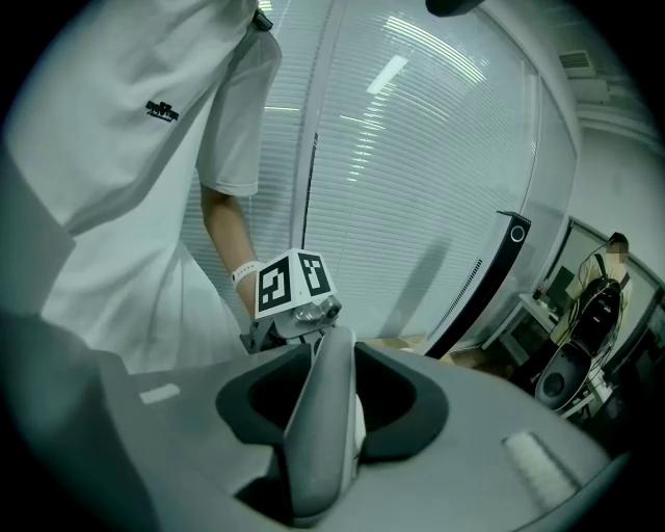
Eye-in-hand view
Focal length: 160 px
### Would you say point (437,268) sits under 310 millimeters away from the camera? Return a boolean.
False

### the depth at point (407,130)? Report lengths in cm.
Approx. 40.4 centimeters.

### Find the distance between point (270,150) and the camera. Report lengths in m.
Approx. 0.411 meters.

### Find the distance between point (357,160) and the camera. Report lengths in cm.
Approx. 45.3 centimeters.

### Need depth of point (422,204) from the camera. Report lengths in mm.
Approx. 547 millimeters.

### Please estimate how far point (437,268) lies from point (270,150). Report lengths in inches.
Approx. 34.8 inches.

